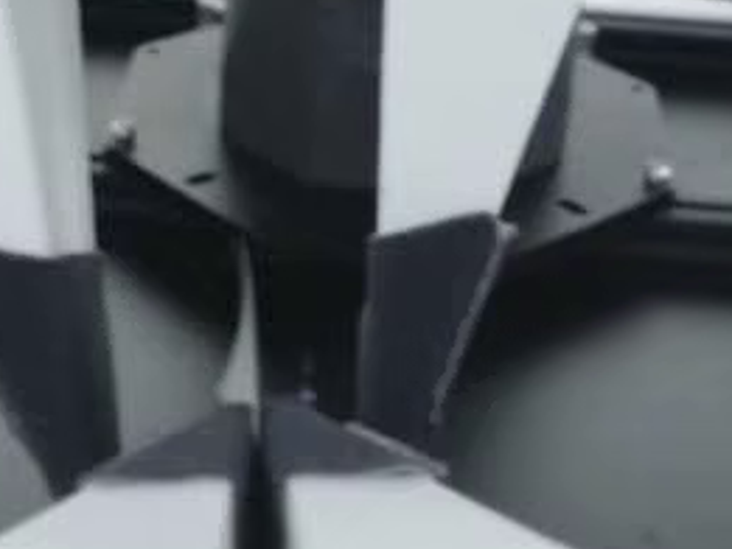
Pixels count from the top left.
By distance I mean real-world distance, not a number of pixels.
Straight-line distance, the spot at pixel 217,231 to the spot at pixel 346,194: 4.6 centimetres.
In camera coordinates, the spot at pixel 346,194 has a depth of 61.8 centimetres.
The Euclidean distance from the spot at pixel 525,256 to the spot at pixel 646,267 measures 5.5 centimetres.
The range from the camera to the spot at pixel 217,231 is 61.3 centimetres.
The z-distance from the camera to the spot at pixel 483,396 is 55.4 centimetres.
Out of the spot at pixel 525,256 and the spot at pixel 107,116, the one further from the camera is the spot at pixel 107,116.
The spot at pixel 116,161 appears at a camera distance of 62.9 centimetres.
